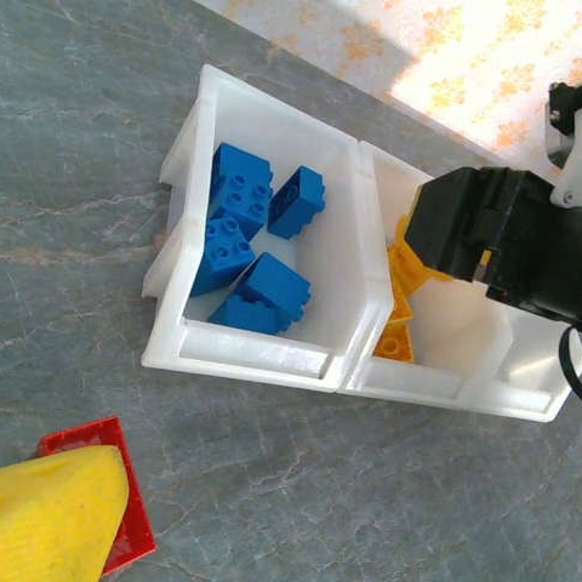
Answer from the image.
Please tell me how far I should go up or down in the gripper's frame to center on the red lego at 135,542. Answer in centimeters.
11.9 down
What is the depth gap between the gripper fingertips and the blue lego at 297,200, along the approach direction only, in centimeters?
26.2
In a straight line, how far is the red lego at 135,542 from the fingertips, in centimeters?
16.9
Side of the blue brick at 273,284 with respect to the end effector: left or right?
left
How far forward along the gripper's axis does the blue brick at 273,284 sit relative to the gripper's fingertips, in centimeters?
20.6
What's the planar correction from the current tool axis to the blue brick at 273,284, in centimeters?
5.3 to the left / 5.6 down
